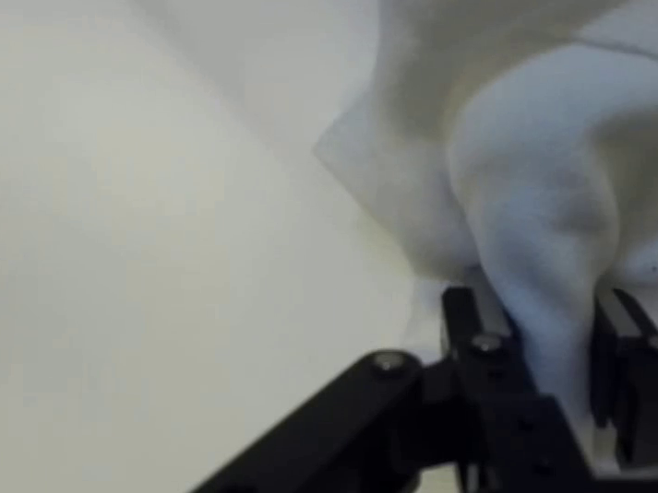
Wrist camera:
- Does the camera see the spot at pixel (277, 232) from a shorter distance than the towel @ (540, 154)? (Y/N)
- N
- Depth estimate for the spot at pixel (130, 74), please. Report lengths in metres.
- 0.20 m
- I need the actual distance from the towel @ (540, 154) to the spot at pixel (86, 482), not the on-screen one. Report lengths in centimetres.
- 24 cm
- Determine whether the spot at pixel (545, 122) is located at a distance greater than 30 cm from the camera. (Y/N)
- N
